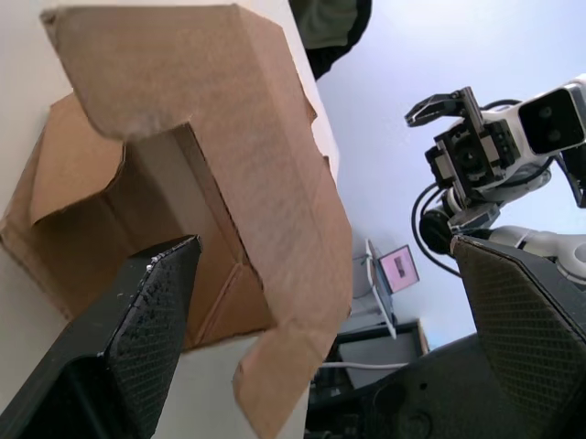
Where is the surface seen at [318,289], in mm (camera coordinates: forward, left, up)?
(120, -8, -24)

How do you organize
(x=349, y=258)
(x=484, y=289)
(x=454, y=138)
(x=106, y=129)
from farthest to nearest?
1. (x=454, y=138)
2. (x=349, y=258)
3. (x=484, y=289)
4. (x=106, y=129)

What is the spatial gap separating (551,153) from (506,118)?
0.133 ft

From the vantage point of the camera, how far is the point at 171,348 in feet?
0.26

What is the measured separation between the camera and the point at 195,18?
0.287 ft

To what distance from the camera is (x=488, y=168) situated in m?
0.28

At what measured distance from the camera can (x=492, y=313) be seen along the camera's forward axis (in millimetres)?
82

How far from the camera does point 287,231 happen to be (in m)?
0.10

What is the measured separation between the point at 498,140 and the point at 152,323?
0.28 meters

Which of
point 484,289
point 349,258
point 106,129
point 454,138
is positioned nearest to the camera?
point 106,129

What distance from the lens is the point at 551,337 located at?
6.2cm

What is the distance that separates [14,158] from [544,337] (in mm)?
136

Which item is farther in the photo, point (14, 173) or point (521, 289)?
point (14, 173)

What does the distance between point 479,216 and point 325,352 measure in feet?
0.68

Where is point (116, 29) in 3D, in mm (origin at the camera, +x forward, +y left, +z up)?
(67, 33, 35)

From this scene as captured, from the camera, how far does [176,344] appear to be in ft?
0.27

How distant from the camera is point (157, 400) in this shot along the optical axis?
71 millimetres

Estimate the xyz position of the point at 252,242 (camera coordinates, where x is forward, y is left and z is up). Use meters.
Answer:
(0.088, 0.010, -0.006)

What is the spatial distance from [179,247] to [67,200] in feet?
0.10

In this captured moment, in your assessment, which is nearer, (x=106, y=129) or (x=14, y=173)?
(x=106, y=129)

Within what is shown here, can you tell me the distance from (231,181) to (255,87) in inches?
1.46

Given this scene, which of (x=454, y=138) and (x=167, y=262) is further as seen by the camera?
(x=454, y=138)

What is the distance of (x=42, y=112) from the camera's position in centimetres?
11.8
